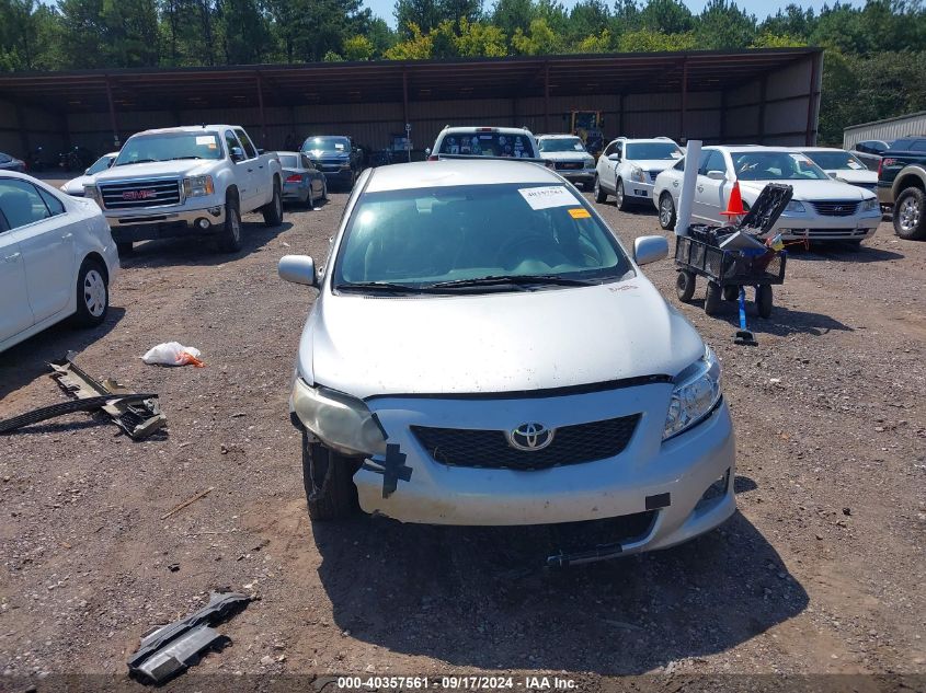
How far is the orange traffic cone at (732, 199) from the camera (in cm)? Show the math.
Endpoints: (738, 181), (725, 215)
True size ≈ 38.0 cm
Size in pixels = √((738 − 725)² + (215 − 181)²) = 36 px
Focal length ≈ 750 px
Distance = focal length × true size ÷ size in pixels = 750 × 38.0 ÷ 36 = 791.7 cm
